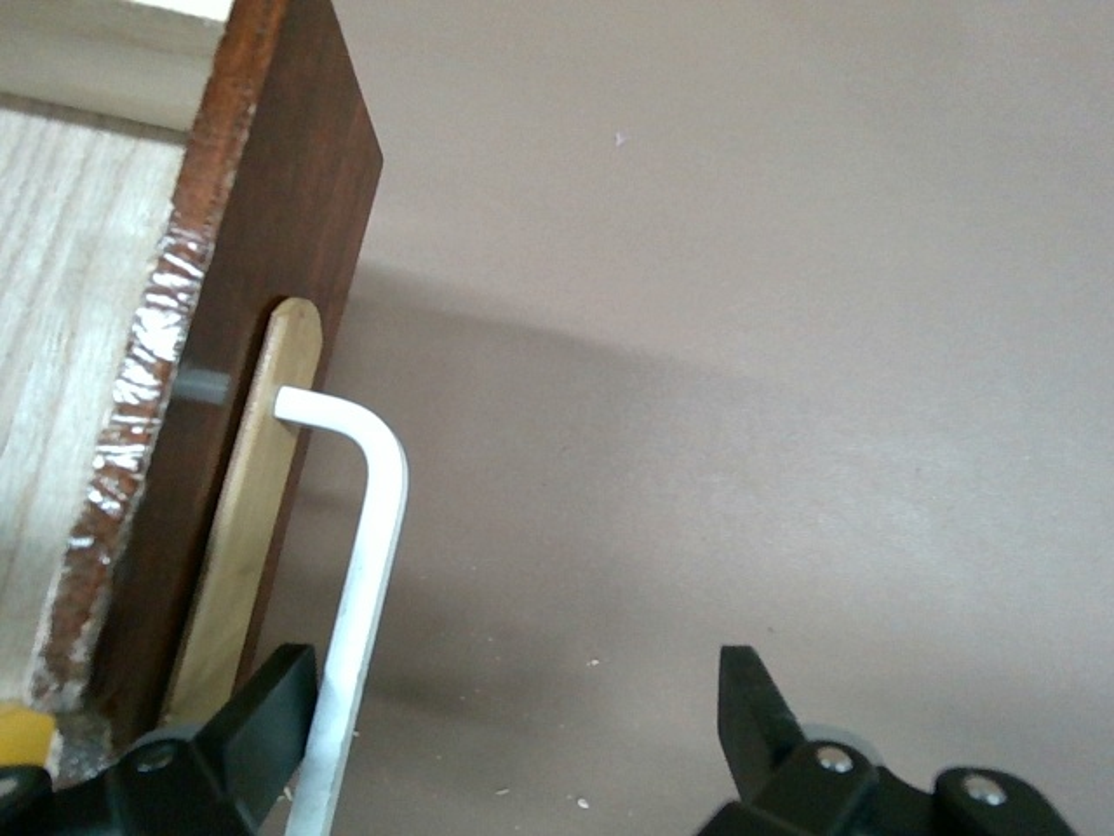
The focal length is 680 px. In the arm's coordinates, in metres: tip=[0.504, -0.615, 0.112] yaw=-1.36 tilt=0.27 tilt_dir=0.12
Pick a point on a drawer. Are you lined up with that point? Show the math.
Drawer: pixel (192, 161)
Going straight down, the gripper lands at: (532, 625)
Gap right in the image ~ -0.052 m
Gap up in the image ~ 0.099 m
Image right, in the arm's axes = (cos(yaw), sin(yaw)) = (cos(-1.36), sin(-1.36)) = (0.209, -0.978)
Image up, in the arm's axes = (-sin(yaw), cos(yaw)) = (0.978, 0.209)
Move = gap right * image right + gap up * image up = -0.052 * (0.209, -0.978) + 0.099 * (0.978, 0.209) = (0.086, 0.072) m
Goal = tip + move = (0.504, -0.615) + (0.086, 0.072) = (0.590, -0.543) m
Length of the move = sqrt(0.086**2 + 0.072**2) = 0.112 m
Lined up (within 0.02 m)? 0.112 >= 0.02, so no
